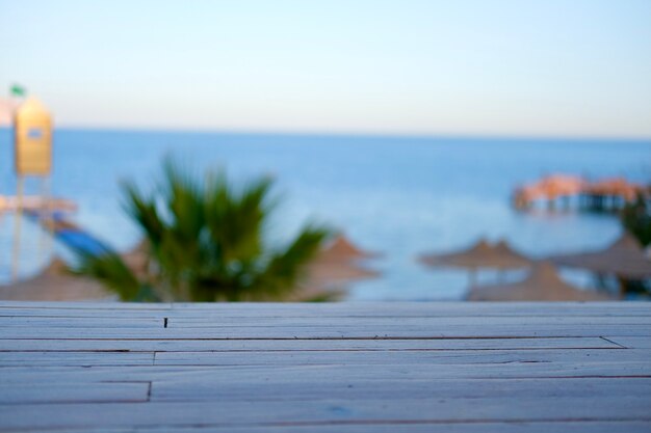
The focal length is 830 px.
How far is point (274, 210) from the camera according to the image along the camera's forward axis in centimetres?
584

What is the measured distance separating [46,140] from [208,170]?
8176 mm

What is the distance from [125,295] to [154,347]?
3.46 m

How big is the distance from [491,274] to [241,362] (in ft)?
67.1

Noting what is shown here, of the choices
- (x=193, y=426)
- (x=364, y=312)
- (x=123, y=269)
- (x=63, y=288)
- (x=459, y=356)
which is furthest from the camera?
(x=63, y=288)

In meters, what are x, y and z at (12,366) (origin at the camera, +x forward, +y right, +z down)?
(1.85, -0.70, 0.33)

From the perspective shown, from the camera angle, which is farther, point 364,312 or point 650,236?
point 650,236

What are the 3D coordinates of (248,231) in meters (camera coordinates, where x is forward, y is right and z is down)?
(5.62, -0.52, 0.10)

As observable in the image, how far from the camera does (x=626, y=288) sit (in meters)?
14.8

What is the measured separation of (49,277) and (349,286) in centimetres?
589

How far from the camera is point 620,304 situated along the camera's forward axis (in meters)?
2.87

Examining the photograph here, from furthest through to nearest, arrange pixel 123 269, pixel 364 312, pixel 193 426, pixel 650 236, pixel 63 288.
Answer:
pixel 650 236 → pixel 63 288 → pixel 123 269 → pixel 364 312 → pixel 193 426

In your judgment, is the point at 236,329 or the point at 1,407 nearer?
the point at 1,407

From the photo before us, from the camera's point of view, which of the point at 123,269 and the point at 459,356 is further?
the point at 123,269

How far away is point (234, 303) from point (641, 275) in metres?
8.03

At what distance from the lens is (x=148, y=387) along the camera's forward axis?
1.71 meters

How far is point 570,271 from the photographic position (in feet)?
61.8

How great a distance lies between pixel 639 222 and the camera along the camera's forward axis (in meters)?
15.2

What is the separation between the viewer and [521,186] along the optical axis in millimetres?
44438

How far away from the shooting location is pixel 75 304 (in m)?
2.57

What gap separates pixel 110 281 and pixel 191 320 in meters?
3.20

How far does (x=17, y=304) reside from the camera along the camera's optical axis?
2523mm

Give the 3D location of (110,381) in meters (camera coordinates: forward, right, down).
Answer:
(1.75, -0.45, 0.35)
